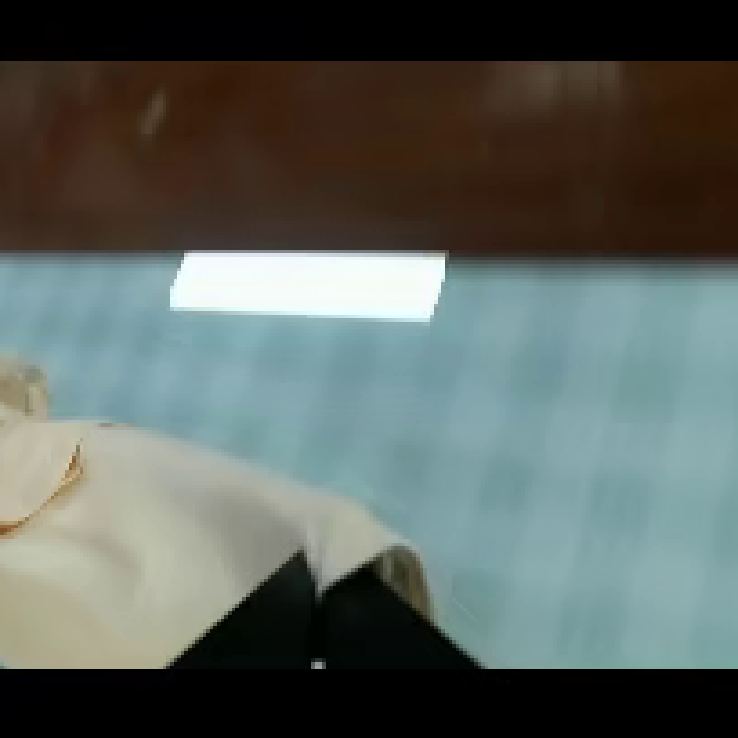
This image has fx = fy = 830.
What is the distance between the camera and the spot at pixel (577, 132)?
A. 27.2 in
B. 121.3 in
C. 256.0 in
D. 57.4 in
A

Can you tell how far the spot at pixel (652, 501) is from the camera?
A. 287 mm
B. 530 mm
B

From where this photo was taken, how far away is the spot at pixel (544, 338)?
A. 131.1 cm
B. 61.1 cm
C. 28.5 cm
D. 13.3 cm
B

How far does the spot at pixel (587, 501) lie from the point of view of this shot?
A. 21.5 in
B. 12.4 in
A

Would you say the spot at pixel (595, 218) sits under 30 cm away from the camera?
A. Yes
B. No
B

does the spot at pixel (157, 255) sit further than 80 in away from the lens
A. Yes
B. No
B

